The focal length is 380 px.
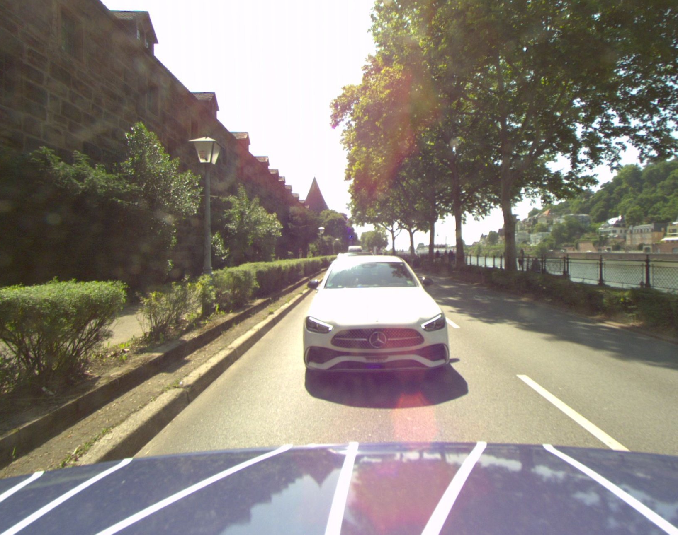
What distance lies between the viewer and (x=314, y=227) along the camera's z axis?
144 ft

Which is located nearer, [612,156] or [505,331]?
[505,331]

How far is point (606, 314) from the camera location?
867 cm

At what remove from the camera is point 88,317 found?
11.6 feet

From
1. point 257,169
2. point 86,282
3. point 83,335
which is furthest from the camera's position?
point 257,169

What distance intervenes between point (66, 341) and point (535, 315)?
9.92 m

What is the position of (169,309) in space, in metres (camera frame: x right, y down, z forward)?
(-2.41, 0.60, 5.51)

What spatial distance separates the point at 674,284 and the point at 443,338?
1179cm

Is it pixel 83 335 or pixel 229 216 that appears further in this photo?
pixel 229 216

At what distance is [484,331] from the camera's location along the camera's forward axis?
7.63 meters

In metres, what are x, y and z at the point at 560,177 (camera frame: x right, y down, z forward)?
(15.88, -6.43, 26.23)

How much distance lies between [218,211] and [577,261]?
61.9ft

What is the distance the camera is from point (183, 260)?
58.0 ft

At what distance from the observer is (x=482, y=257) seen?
35.2 m

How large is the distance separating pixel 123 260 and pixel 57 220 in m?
1.69

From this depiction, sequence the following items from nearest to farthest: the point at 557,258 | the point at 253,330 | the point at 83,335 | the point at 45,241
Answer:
the point at 83,335
the point at 253,330
the point at 45,241
the point at 557,258

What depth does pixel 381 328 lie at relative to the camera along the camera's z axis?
4.34m

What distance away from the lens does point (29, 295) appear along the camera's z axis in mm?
9414

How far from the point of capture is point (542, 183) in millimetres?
27004

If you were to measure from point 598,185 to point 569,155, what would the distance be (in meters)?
3.94

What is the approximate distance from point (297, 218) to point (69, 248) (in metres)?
32.9

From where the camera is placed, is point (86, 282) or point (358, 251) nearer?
point (86, 282)

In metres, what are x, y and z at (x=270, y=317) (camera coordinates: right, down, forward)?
(-1.48, 1.10, 8.44)
